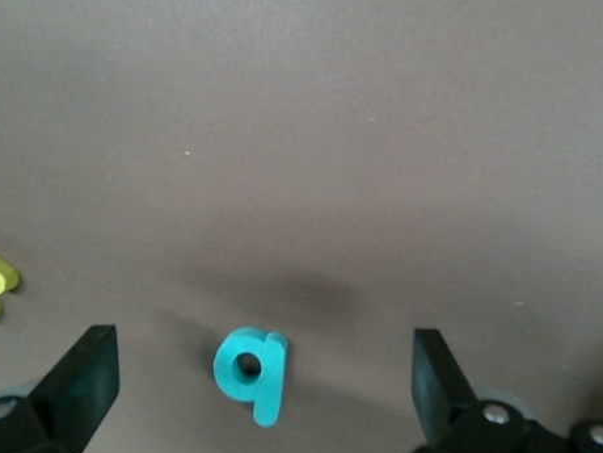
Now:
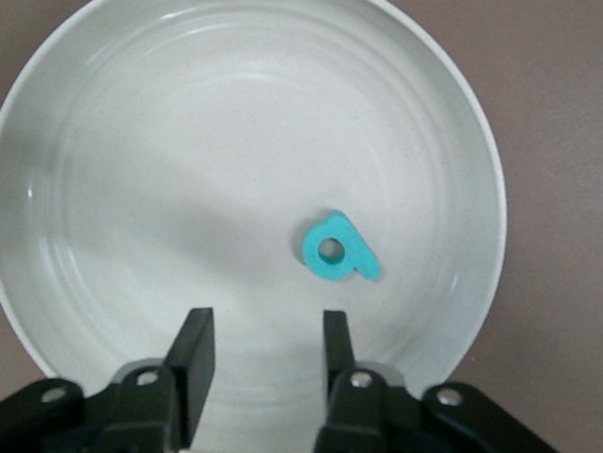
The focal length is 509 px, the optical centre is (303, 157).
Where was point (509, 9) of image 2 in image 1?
out of view
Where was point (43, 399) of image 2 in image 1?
on the gripper
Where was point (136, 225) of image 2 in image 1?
out of view
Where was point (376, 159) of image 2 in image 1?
out of view
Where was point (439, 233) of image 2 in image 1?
out of view
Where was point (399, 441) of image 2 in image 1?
on the gripper
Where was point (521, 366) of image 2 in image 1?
out of view
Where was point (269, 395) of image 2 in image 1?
out of view
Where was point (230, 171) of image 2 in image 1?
out of view
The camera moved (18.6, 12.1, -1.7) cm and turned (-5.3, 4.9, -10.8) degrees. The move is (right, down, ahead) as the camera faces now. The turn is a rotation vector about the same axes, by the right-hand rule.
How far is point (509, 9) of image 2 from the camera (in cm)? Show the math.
Same point in image 1: out of view, so can't triangulate
Depth ≈ 20.2 cm
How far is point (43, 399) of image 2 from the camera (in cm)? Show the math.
Same point in image 1: it moves with the camera, so can't triangulate
Depth ≈ 10.5 cm
